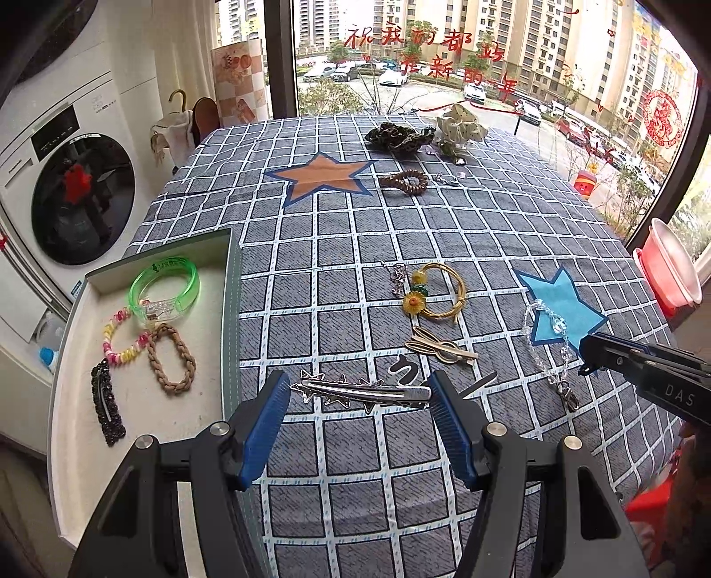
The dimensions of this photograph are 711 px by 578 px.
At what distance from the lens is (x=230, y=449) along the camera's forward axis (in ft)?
0.222

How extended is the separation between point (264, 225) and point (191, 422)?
0.211m

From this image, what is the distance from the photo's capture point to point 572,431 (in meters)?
0.154

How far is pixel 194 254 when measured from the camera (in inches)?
9.05

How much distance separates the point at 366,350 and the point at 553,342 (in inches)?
6.77

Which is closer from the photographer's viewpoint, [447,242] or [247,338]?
[247,338]

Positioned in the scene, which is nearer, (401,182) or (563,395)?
(563,395)

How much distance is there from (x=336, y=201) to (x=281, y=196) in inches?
2.83

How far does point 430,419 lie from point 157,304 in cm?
23.2

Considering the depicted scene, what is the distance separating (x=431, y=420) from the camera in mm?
169

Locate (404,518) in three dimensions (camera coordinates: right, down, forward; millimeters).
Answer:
(29, 133, 131)

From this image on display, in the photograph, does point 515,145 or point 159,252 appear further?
point 515,145

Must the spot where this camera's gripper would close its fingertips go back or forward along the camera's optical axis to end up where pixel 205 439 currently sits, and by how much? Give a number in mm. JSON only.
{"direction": "back", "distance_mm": 65}

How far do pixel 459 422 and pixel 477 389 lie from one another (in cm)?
11.6

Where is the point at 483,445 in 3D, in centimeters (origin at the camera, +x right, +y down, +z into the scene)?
(3.9, 4.4, 7.1)

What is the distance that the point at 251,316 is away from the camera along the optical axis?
0.214 meters

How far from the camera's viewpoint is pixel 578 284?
0.242 meters

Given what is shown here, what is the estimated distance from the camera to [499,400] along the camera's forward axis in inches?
6.91

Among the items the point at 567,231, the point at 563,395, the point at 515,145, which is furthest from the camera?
the point at 515,145

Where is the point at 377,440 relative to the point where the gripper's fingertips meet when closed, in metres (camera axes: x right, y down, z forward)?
(0.013, 0.053, 0.032)

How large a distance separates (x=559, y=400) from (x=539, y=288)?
4.60 inches

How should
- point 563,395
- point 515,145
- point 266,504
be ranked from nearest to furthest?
point 266,504
point 563,395
point 515,145

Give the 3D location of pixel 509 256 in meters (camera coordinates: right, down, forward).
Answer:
(0.163, -0.052, 0.262)

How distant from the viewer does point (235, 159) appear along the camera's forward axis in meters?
0.382

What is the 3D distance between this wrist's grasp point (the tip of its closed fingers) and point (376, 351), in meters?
0.071

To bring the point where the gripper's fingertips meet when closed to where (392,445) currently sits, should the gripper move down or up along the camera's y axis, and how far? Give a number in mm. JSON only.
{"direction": "down", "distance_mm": 57}

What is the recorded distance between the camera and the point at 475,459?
67 mm
